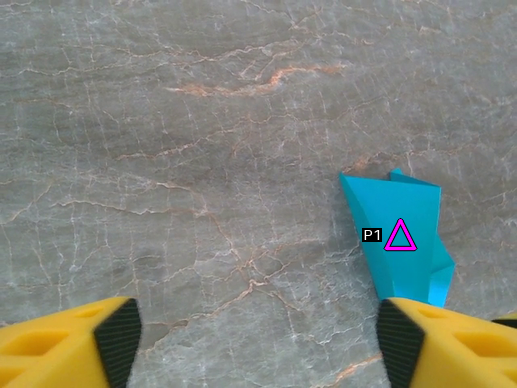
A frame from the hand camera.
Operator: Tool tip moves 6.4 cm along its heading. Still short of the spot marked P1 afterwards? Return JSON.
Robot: {"value": true}
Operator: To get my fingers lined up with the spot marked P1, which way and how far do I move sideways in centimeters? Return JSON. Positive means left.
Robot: {"left_cm": -11.6}
